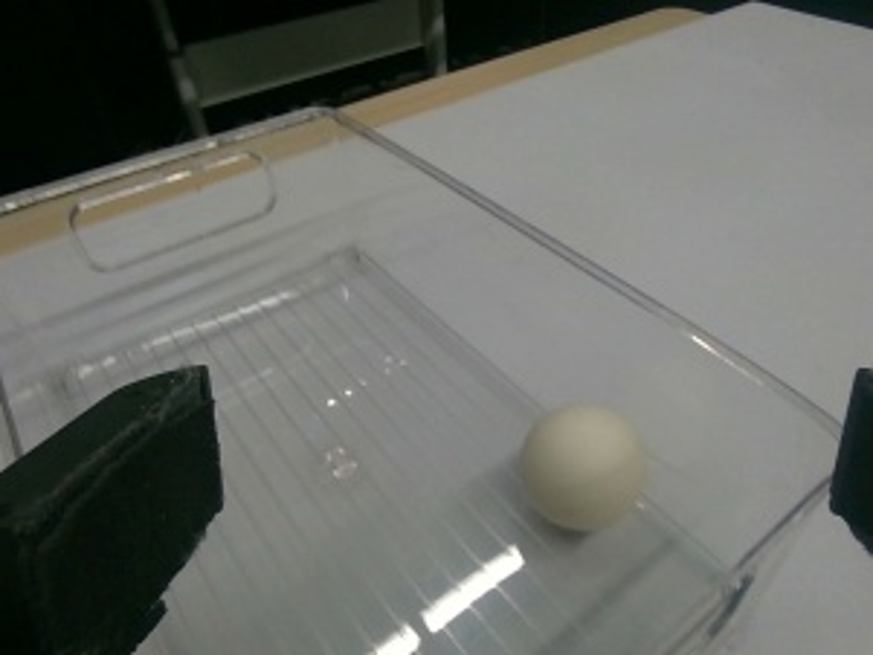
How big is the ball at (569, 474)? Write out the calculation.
Physical size ≈ 4.0 cm
Opposite edges: (526, 496), (640, 439)
Apparent size = √((640 − 526)² + (496 − 439)²) = 127 px
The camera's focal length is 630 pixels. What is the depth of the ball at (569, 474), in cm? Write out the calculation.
Depth = focal length × physical size ÷ apparent size = 630 × 4.0 ÷ 127 = 19.8 cm
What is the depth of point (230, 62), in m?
1.584
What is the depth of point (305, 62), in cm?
169.8
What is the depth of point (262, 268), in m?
0.336
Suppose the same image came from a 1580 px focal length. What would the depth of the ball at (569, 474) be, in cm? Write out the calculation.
Depth = focal length × physical size ÷ apparent size = 1580 × 4.0 ÷ 127 = 49.8 cm
